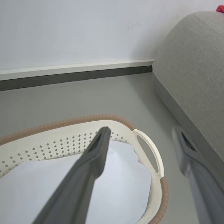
depth at the wall at <47, 30>:
17.4 inches
closest between the spot at pixel <26, 202> and the spot at pixel <34, 83>:
the spot at pixel <26, 202>
the spot at pixel <2, 128> z distance from camera:
17.5 inches
